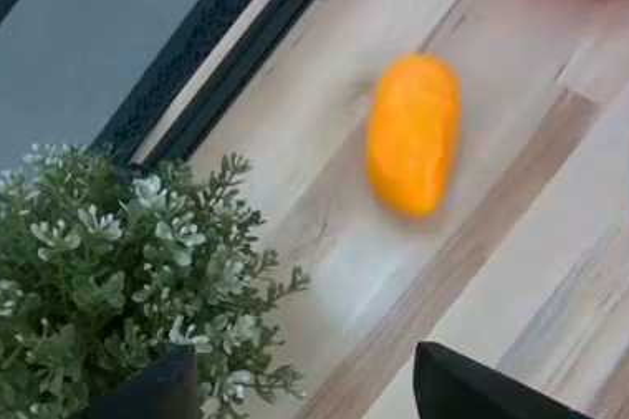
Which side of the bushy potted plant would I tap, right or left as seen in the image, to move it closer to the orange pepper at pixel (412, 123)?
Left.

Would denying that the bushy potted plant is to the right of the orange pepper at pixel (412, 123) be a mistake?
No.

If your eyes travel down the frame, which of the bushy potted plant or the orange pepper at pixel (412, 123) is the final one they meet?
The bushy potted plant.

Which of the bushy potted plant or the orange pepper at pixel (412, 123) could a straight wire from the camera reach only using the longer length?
The orange pepper.

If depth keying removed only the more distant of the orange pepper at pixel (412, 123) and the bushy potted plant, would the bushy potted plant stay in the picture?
Yes.

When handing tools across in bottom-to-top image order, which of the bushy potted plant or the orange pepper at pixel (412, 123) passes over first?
The bushy potted plant.

